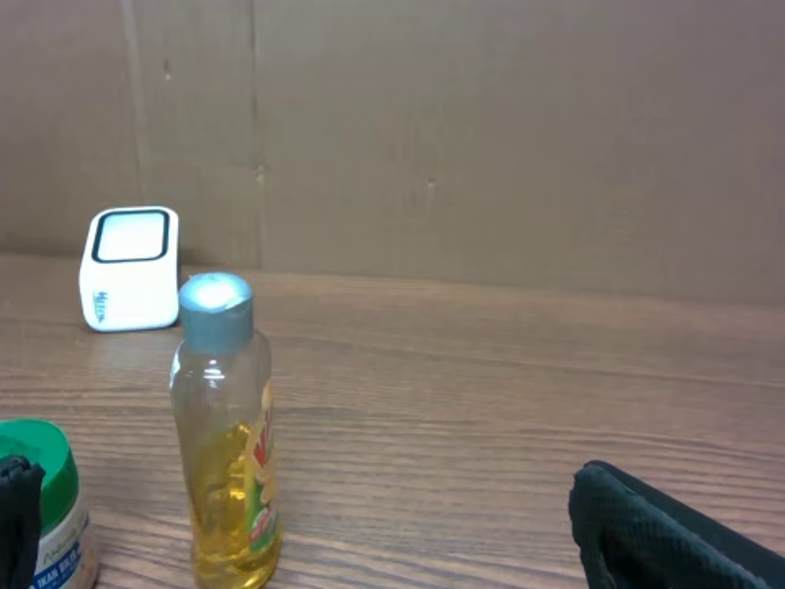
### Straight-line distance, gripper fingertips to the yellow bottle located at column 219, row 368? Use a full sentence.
Right now, the yellow bottle is 0.137 metres from the gripper tips.

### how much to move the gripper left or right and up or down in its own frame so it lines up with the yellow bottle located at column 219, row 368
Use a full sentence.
Aligning the claw with the yellow bottle located at column 219, row 368 in the gripper's frame takes 0.043 metres left and 0.052 metres down.

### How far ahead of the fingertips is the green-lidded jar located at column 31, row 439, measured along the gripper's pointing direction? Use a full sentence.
Measured along the approach axis, the fingertips are short of the green-lidded jar located at column 31, row 439 by 0.128 metres.

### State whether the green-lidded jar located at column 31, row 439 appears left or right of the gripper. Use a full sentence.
Relative to the end effector, the green-lidded jar located at column 31, row 439 falls on the left.

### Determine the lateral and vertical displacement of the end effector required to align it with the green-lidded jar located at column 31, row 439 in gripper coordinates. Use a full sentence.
In the end effector's frame, pointing the fingers straight at the green-lidded jar located at column 31, row 439 calls for a shift of 0.139 metres left and 0.098 metres down.

